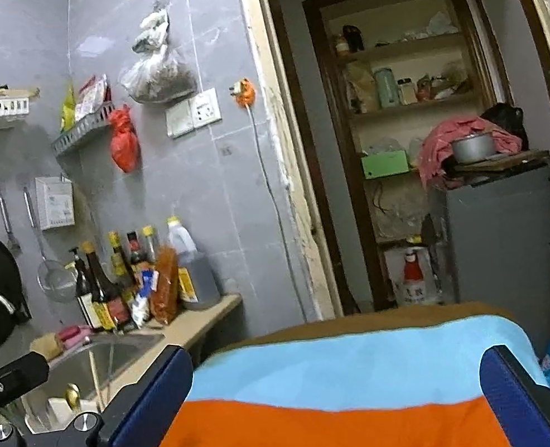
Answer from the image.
Where along the depth axis is the spot at pixel <425, 177>, counting from the camera? -> 171.6 cm
Depth to the spot at pixel <468, 254>, please. -> 99.8 cm
Which is the more distant of the spot at pixel <282, 20> and the spot at pixel <541, 1>? -> the spot at pixel <282, 20>
Where along the depth axis is the spot at pixel <284, 116>, counting from the camera? -> 80.2 cm
